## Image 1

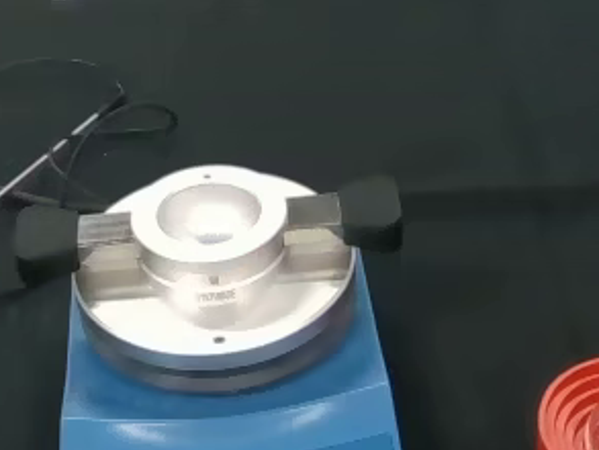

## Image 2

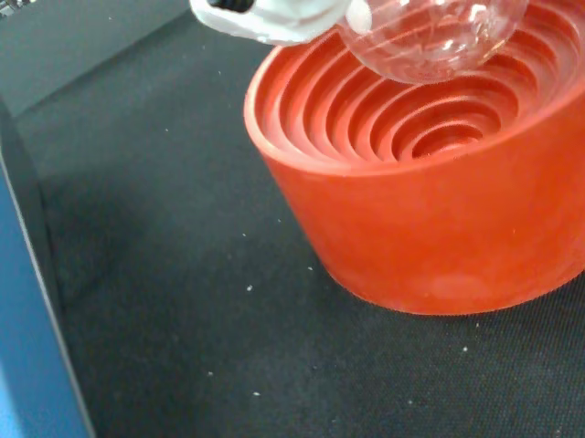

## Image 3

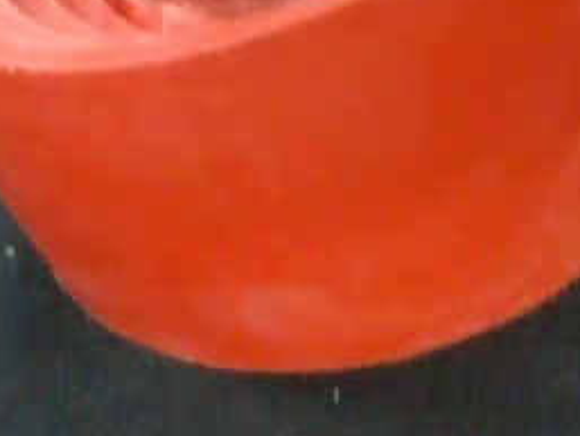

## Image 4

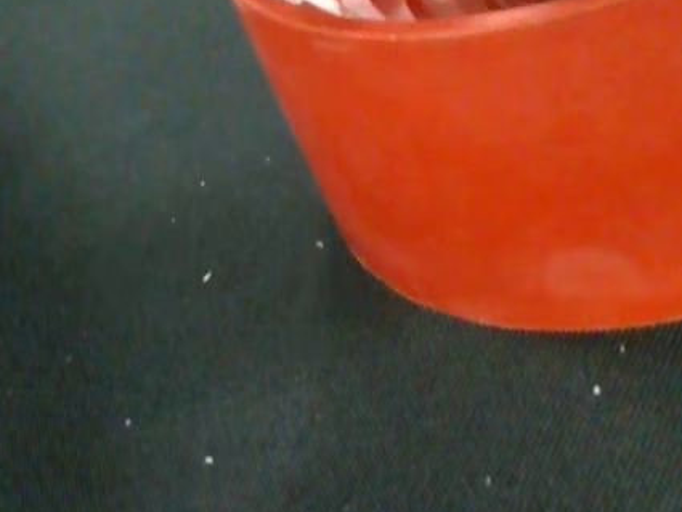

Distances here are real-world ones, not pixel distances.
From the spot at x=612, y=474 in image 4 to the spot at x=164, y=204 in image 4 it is 9.8 cm.
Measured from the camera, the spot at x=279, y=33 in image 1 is 97.8 cm away.
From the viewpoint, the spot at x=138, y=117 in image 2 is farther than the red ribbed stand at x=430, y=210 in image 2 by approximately 17.3 cm.
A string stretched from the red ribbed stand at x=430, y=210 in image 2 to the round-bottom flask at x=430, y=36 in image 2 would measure 4.2 cm.
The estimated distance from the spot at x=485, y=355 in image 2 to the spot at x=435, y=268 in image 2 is 2.3 cm.
